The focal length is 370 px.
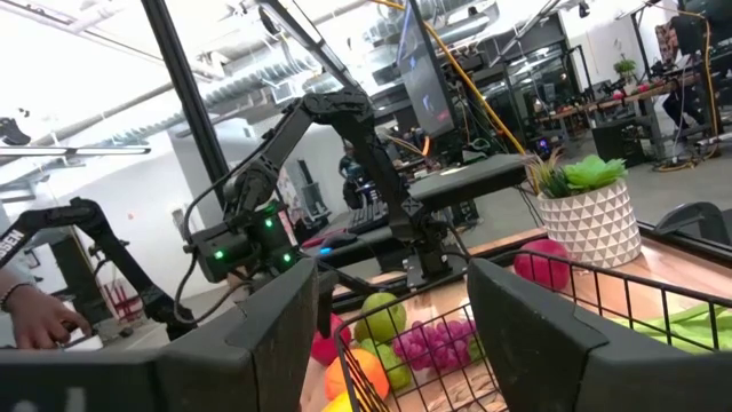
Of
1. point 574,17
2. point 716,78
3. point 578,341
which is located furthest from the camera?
point 574,17

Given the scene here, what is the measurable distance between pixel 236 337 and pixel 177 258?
5136 millimetres

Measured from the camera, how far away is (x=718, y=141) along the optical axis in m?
3.579

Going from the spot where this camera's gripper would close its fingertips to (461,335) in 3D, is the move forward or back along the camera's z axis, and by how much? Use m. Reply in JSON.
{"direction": "forward", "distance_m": 0.346}

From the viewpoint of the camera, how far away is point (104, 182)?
4.413m

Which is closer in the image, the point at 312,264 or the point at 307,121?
the point at 312,264

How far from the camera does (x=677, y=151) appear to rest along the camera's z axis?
146.94 inches

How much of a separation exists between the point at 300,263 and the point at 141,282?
0.929 meters

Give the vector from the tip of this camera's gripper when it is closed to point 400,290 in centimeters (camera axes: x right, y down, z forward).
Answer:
(6.8, 15.4, 66.6)

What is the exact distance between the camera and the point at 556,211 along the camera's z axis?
0.592 m

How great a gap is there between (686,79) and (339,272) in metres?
4.557

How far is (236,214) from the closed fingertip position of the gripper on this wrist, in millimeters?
465

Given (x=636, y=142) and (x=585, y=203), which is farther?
(x=636, y=142)

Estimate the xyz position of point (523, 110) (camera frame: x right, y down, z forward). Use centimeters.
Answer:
(216.4, -131.1, 497.5)

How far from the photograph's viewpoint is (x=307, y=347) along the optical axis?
0.298 ft

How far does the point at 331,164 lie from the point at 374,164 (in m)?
4.464

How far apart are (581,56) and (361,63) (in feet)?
9.443

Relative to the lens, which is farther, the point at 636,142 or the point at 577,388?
the point at 636,142

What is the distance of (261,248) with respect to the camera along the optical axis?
0.563 m

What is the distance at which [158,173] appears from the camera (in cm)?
446.3

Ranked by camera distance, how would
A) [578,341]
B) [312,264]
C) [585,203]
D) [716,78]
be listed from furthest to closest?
1. [716,78]
2. [585,203]
3. [312,264]
4. [578,341]

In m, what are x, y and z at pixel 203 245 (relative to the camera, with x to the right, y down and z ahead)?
(-0.225, 0.053, 0.518)

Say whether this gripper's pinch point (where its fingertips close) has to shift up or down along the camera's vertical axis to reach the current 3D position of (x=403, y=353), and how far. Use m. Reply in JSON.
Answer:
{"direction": "down", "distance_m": 0.162}

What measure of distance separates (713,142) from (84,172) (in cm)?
678.5

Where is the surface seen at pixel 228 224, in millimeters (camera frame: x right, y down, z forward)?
(-196, 25, 536)

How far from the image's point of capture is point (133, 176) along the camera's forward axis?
14.573 feet

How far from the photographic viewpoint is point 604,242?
56.9cm
